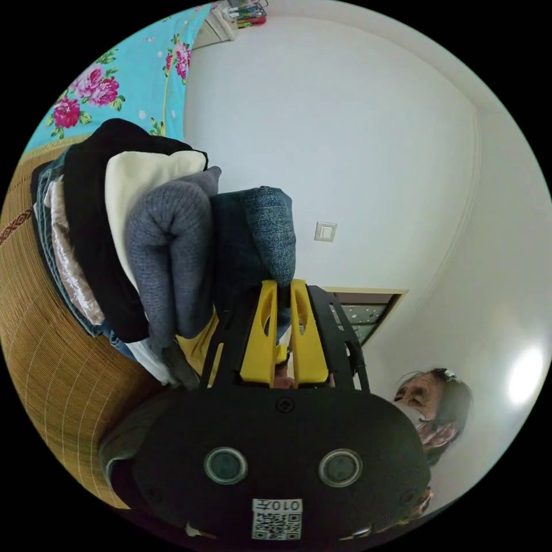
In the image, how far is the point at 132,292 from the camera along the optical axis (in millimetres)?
199

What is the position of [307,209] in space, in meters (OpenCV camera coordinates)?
(0.230, -0.548, 1.153)

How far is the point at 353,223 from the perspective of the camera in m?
1.203

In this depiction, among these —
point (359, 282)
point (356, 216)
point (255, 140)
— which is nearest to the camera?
point (255, 140)

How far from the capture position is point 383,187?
0.969m

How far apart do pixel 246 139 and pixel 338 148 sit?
62.2cm

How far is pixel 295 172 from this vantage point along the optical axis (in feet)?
3.188

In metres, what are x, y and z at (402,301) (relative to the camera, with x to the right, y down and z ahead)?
(1.627, 0.257, 1.708)

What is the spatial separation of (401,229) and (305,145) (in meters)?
1.099

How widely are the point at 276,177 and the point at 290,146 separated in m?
0.242

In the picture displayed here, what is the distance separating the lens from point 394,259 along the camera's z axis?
1.383 metres

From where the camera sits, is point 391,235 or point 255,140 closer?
point 255,140

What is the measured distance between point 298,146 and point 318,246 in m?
0.819

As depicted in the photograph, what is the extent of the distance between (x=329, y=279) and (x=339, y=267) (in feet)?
0.589

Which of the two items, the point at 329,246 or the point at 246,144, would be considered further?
the point at 329,246

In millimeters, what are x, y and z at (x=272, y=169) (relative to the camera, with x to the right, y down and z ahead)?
(-35, -773, 967)

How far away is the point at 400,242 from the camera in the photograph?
1.263m

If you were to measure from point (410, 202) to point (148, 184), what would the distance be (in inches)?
65.45

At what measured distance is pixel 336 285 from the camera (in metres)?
1.660

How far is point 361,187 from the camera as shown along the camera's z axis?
1.003 metres

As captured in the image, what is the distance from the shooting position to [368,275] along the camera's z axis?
1546 millimetres

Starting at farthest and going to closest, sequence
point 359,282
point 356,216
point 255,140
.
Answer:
point 359,282 → point 356,216 → point 255,140
